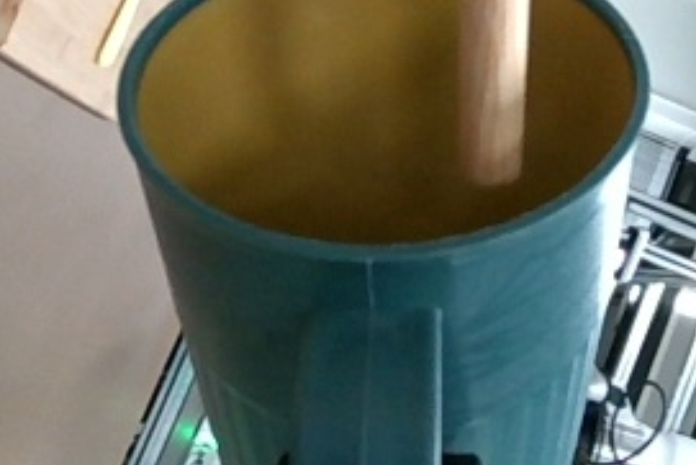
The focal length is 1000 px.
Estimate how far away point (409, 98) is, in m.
0.192
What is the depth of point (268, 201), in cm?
19.2
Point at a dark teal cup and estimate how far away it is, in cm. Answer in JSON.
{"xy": [386, 312], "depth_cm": 12.8}
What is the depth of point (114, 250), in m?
1.135
